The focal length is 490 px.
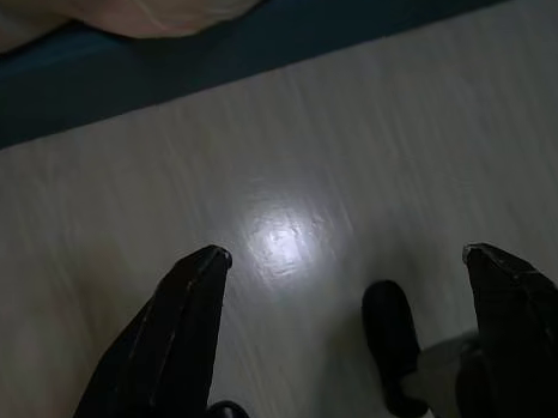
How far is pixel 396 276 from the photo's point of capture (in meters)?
0.671

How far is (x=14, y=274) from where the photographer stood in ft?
2.011

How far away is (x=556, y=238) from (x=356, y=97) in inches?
14.56

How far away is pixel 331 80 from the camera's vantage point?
2.235 ft

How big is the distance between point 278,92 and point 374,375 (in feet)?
1.331

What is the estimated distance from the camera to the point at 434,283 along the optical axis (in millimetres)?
677

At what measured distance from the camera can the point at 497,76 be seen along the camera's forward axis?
72.2 centimetres

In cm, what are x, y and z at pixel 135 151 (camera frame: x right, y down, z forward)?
(-18.3, -7.4, 64.4)

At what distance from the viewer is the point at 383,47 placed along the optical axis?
2.278 feet

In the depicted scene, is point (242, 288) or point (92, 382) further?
point (242, 288)

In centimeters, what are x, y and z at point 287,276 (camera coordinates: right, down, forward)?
(1.3, 8.9, 65.2)

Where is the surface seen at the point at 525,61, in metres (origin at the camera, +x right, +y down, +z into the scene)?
(0.386, -0.231, 0.739)

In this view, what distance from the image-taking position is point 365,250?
2.193 feet

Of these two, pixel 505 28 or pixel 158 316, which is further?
pixel 505 28

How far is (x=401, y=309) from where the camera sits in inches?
25.13

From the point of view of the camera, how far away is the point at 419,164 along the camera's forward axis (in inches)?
27.10

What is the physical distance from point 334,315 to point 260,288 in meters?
0.108

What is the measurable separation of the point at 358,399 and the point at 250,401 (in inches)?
5.65

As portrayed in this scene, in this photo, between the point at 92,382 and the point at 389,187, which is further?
the point at 389,187

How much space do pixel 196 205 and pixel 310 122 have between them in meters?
0.191

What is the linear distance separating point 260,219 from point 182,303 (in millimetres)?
570
